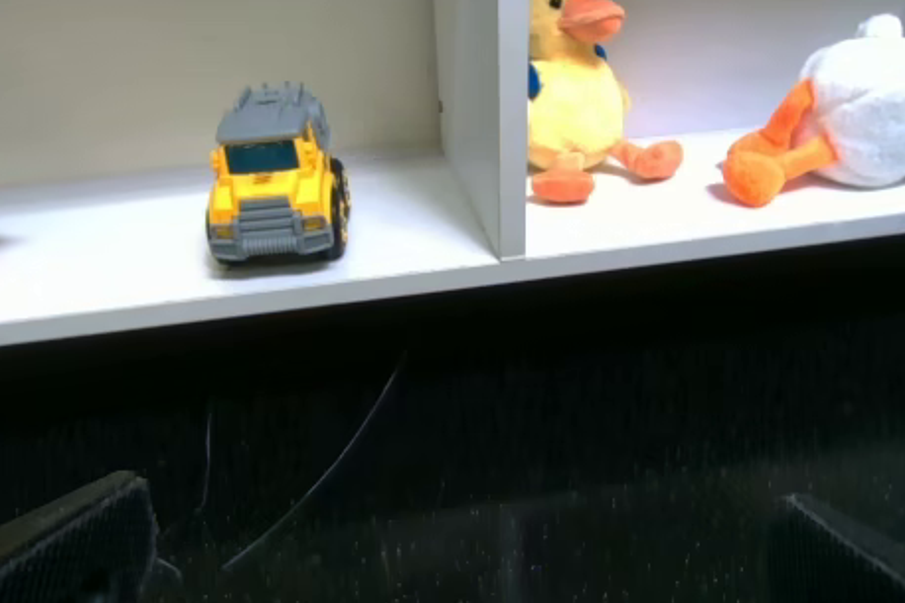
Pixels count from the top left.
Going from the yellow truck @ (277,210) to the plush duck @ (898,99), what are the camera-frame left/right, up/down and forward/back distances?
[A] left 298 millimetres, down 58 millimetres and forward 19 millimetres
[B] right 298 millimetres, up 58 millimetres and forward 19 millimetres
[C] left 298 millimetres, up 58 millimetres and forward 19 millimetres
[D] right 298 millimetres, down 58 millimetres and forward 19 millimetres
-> B
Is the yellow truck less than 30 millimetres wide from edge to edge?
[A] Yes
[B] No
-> B
